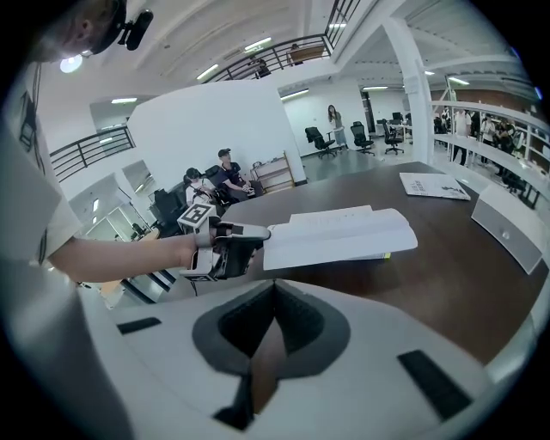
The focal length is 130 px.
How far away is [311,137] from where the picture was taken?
386.2 cm

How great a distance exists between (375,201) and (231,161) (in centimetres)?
256.2

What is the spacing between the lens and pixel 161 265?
0.189 metres

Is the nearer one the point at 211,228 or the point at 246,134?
the point at 211,228

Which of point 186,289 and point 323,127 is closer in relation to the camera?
point 186,289

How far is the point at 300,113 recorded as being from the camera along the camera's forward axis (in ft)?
12.160

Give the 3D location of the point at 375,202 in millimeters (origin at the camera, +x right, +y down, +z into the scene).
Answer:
(338, -49, 367)

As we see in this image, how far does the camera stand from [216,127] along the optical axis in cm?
208.7

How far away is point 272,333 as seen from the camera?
0.625 ft

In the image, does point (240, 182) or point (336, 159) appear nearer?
point (240, 182)

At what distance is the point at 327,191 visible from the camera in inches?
21.09

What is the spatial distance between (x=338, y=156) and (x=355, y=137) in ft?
3.233

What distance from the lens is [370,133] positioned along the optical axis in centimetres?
390.7

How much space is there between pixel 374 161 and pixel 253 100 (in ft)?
10.291

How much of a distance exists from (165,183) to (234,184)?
2.173 m

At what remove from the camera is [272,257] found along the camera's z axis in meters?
0.235

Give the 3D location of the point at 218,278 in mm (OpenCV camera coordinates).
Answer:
(-112, 123, 236)
